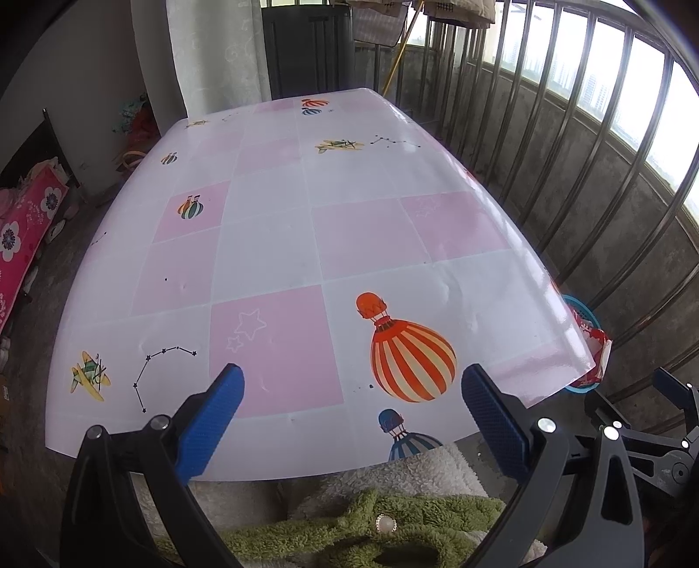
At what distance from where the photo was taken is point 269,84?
0.756 metres

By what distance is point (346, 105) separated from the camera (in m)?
0.478

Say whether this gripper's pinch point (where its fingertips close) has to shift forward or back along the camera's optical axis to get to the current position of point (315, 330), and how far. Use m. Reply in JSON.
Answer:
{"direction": "forward", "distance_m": 0.060}

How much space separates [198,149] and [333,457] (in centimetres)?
50.6

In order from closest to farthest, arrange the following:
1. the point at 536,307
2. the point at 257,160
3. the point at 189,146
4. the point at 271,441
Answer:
the point at 271,441
the point at 536,307
the point at 257,160
the point at 189,146

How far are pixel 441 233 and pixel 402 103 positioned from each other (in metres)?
1.653

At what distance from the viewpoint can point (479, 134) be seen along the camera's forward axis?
3.214 feet

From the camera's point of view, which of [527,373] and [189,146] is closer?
[527,373]

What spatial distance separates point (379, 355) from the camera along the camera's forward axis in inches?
7.07

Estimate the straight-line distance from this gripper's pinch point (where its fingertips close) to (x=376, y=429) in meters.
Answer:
0.057

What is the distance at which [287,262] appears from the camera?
22.6 cm

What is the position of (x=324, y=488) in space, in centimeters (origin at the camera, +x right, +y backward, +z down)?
(-2.1, -18.5, 16.8)

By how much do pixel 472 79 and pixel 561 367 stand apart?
1.390 metres

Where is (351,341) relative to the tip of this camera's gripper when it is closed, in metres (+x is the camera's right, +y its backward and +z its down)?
(0.002, -0.055, -0.001)

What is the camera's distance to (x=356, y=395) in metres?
0.164

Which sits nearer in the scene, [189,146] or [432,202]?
[432,202]

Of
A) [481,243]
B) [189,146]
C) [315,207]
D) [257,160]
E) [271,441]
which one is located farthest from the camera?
[189,146]

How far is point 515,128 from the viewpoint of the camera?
775 millimetres

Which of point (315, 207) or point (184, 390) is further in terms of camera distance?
point (315, 207)

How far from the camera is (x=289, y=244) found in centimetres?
23.8

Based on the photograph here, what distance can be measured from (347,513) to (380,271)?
0.202 m

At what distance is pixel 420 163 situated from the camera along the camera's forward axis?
322mm

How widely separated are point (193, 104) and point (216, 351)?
874mm

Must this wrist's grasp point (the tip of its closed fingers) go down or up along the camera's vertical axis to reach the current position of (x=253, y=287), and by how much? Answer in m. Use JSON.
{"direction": "up", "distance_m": 0.040}

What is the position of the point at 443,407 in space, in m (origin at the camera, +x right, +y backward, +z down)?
(0.062, -0.157, 0.075)

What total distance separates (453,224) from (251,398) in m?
0.240

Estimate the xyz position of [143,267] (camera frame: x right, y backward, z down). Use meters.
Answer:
(-0.220, -0.225, -0.028)
